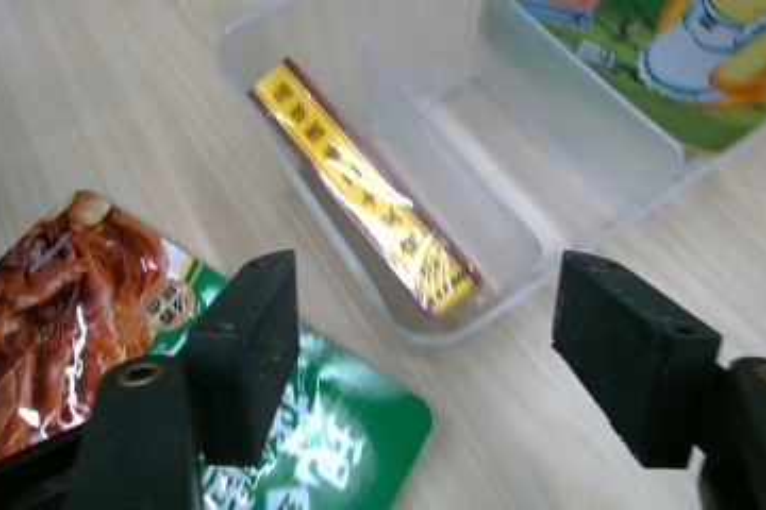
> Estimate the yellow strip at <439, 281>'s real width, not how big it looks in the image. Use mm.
18 mm
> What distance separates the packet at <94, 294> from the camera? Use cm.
21.8 cm
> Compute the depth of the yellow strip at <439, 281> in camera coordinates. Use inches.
6.3 in
